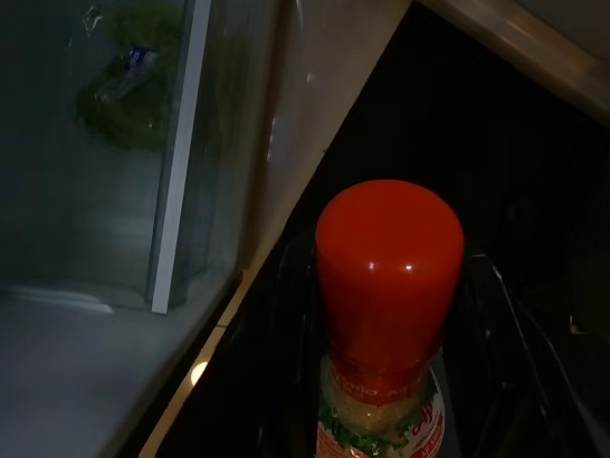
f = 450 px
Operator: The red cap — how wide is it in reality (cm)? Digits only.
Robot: 2.2
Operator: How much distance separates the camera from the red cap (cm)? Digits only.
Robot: 7.3
